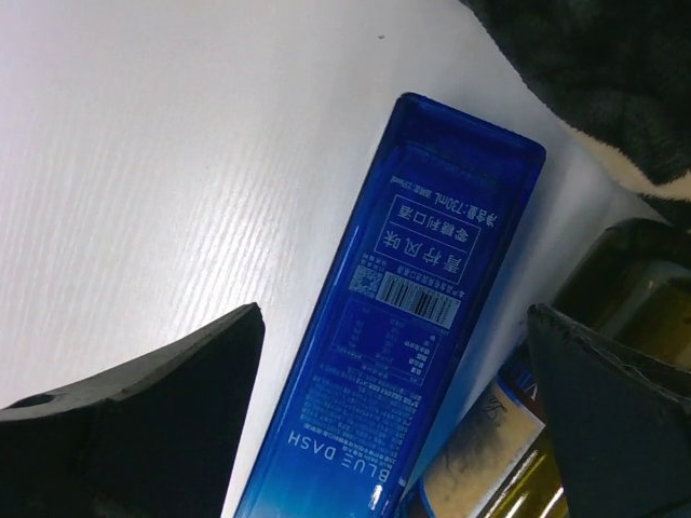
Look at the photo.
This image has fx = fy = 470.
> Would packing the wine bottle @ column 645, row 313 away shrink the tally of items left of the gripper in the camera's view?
No
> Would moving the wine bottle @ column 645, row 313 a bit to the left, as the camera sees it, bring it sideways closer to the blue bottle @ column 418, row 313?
Yes
